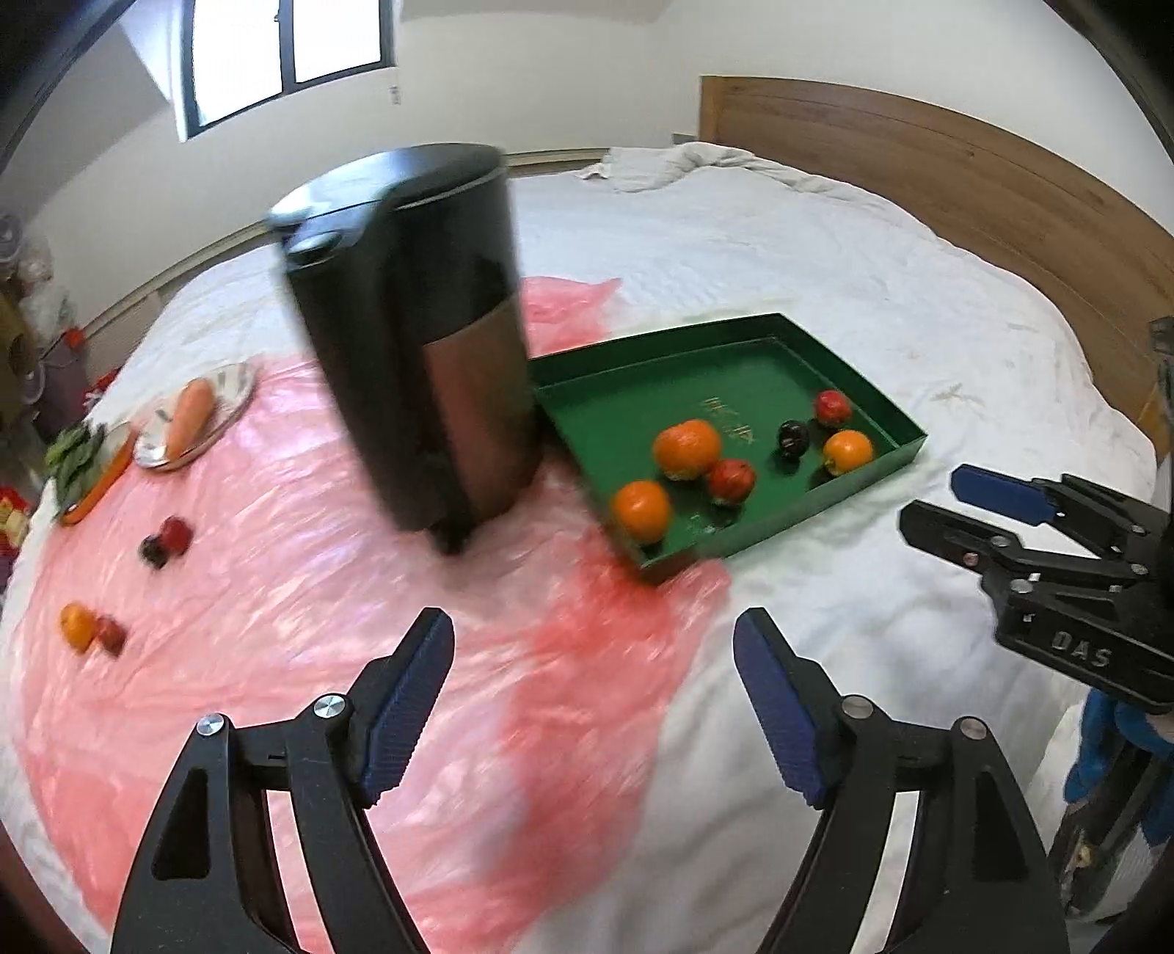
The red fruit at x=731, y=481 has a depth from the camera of 28.3 centimetres.
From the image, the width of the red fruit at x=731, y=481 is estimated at 3.3 centimetres.
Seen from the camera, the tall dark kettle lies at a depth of 15.9 centimetres.
